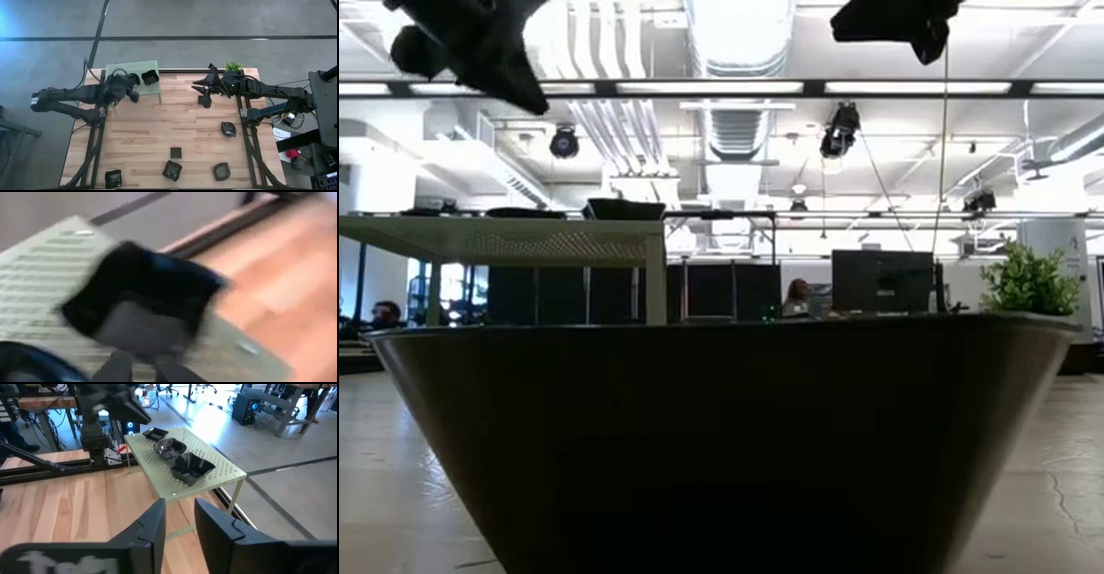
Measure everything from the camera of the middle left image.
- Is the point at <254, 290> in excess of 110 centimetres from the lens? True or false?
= false
